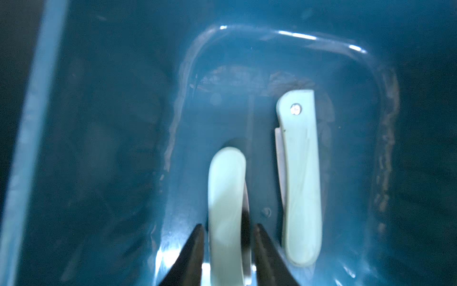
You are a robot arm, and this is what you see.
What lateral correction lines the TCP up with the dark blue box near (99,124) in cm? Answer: Left by 4.7 cm
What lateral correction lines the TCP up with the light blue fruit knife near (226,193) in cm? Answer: Left by 0.1 cm
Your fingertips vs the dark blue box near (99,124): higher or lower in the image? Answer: Lower
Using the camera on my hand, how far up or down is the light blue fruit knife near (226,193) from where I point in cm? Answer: Up by 2.3 cm
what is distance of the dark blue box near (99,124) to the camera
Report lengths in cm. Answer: 5.8 cm
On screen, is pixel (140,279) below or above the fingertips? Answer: Below
